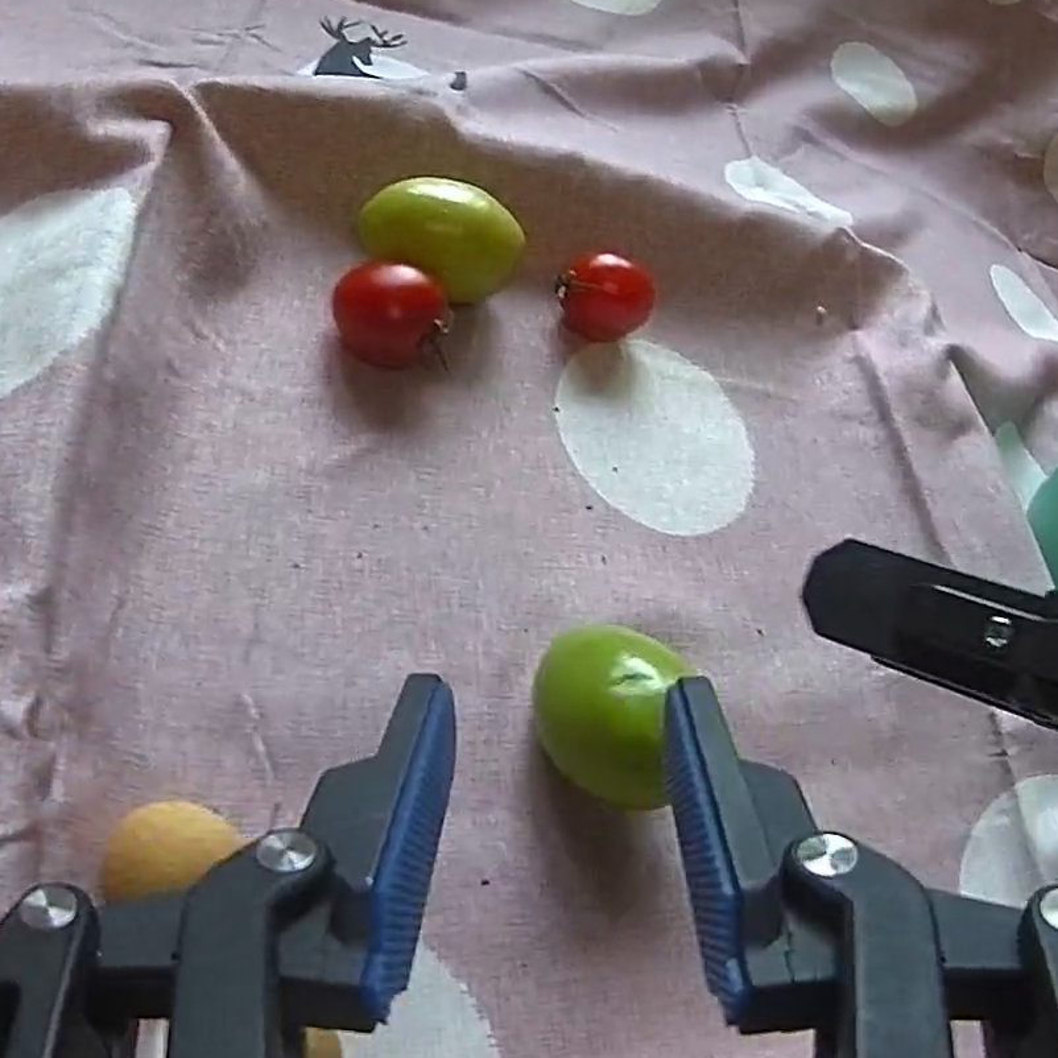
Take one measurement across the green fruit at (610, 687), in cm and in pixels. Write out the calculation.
Physical span ≈ 3.4 cm
Edge pixels: (590, 794), (622, 627)
Span in pixels = sqrt((622 - 590)^2 + (794 - 627)^2) = 170 px
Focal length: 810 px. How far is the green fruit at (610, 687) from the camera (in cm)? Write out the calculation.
Distance from the camera = focal length * physical span / span in pixels = 810 * 3.4 / 170 = 16.2 cm
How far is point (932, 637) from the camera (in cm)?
12.0
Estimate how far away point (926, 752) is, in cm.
20.9
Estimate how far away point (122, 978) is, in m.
0.060
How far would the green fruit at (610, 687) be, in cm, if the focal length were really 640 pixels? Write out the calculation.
Distance from the camera = focal length * physical span / span in pixels = 640 * 3.4 / 170 = 12.8 cm
